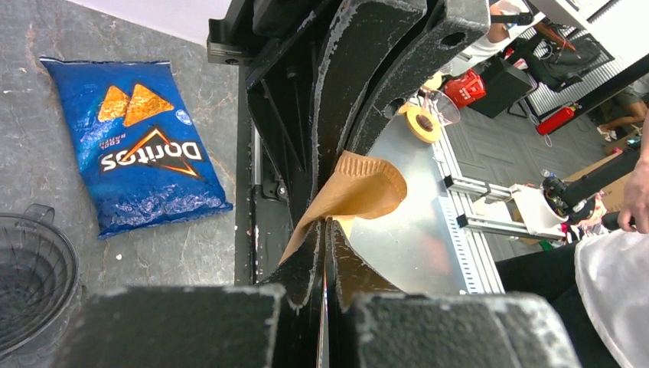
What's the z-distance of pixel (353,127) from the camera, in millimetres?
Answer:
127 mm
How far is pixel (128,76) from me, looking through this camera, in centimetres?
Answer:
52.1 cm
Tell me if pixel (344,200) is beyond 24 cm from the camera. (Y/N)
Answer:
N
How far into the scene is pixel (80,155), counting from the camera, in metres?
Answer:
0.447 m
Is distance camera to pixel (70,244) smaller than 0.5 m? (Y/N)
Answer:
Y
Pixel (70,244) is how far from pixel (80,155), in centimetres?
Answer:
24.4 cm
